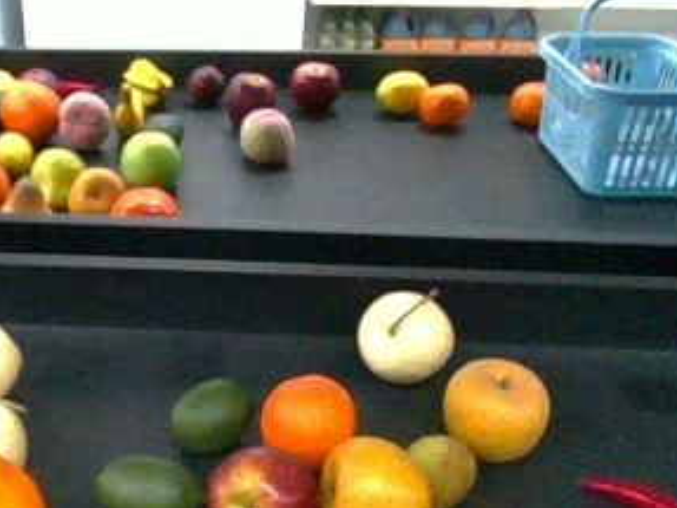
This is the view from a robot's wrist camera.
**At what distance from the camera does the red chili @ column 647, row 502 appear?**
It's roughly 76.0 cm from the lens.

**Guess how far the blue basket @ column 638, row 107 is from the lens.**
Somewhere near 133.6 cm.

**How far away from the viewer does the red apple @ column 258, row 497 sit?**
Around 65.4 cm.

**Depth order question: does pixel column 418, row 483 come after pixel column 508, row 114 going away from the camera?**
No.

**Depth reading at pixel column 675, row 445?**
Depth: 85.4 cm.

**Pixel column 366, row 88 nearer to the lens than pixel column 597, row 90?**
No.

